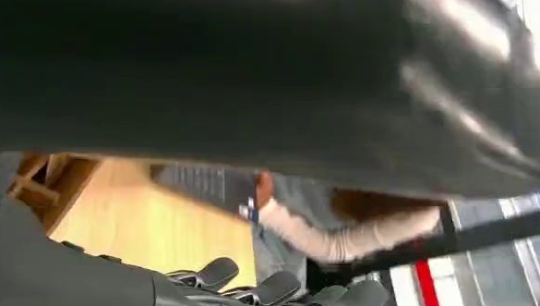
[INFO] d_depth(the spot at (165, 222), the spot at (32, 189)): 251 mm
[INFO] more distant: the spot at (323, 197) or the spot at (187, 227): the spot at (323, 197)
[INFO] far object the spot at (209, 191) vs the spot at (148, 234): the spot at (209, 191)
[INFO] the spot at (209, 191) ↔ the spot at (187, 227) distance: 72 mm
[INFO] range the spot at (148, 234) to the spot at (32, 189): 231 mm
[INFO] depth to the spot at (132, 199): 504 mm
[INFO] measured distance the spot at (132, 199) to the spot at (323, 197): 603 mm
